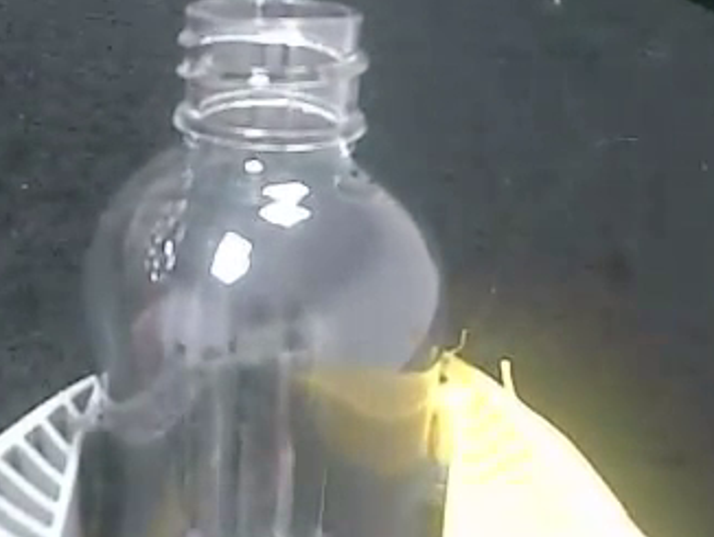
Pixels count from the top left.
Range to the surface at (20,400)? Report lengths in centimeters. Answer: 20.7 centimeters
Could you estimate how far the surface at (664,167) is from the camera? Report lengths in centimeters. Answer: 33.2 centimeters
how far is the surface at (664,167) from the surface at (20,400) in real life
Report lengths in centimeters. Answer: 21.9 centimeters
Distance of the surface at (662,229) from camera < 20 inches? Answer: yes
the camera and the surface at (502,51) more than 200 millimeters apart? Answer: yes
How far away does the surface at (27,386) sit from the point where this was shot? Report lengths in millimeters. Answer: 209 millimeters
